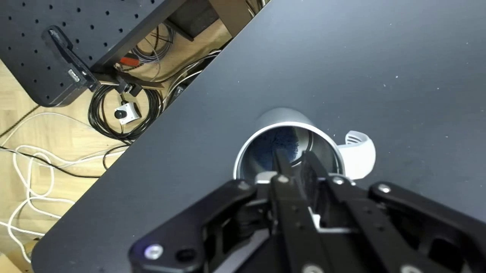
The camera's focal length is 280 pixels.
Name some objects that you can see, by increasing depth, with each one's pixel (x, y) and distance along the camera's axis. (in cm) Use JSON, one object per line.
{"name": "black perforated metal board", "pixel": [100, 33], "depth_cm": 39.6}
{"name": "black coiled cable", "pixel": [97, 118], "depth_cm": 125.1}
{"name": "white cable", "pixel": [31, 195], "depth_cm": 137.5}

